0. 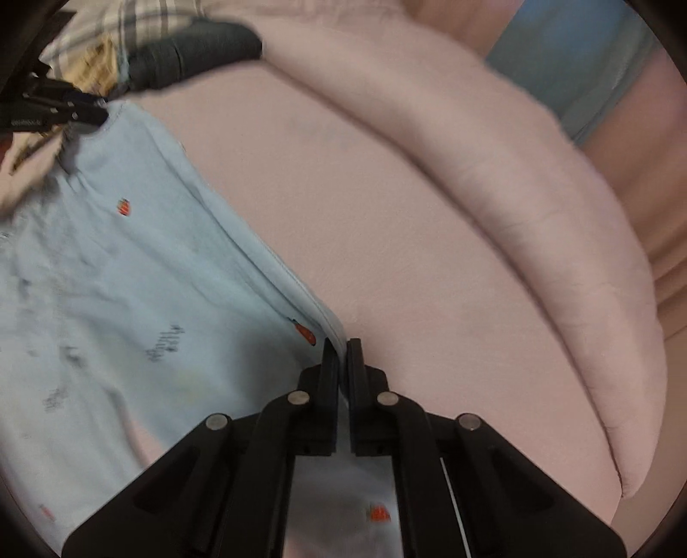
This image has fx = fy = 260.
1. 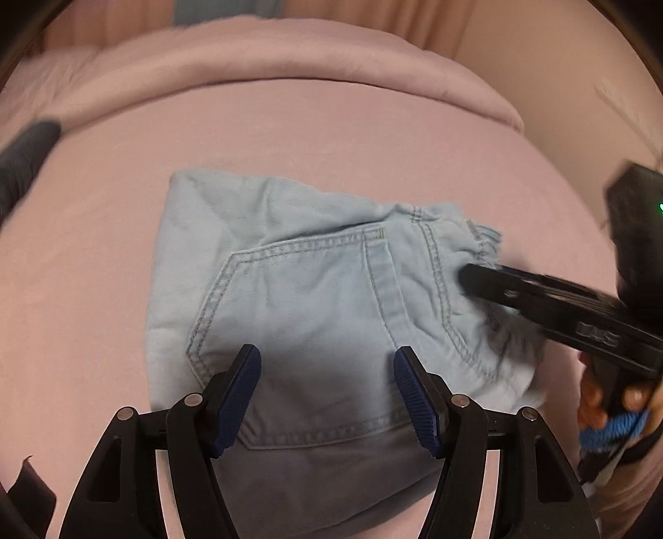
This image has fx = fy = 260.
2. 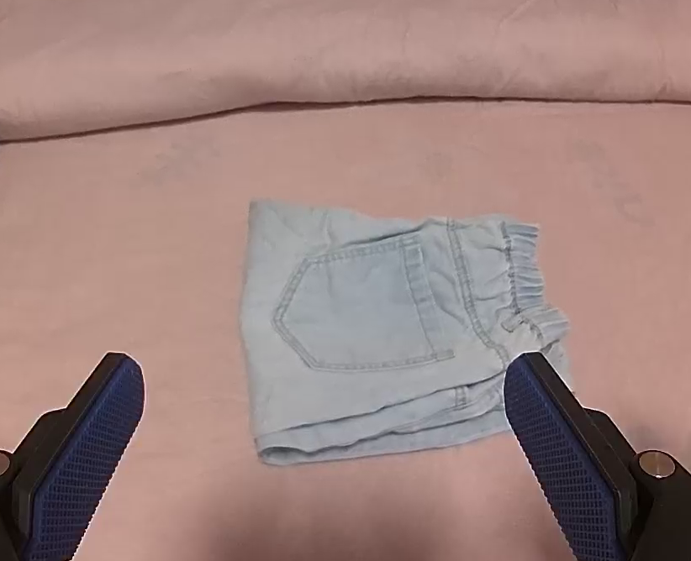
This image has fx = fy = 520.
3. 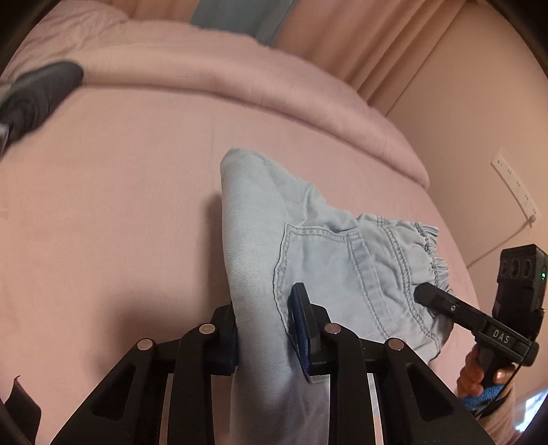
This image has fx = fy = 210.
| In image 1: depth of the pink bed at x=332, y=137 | 25 centimetres |
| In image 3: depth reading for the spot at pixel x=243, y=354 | 9 centimetres |
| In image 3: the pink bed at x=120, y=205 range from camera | 17 centimetres |
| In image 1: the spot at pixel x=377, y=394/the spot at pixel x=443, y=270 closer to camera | the spot at pixel x=377, y=394 |
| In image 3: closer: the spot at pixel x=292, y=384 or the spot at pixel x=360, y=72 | the spot at pixel x=292, y=384 |
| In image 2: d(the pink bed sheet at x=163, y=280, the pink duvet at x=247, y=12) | 34 centimetres |
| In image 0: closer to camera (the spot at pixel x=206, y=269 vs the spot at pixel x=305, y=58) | the spot at pixel x=206, y=269 |
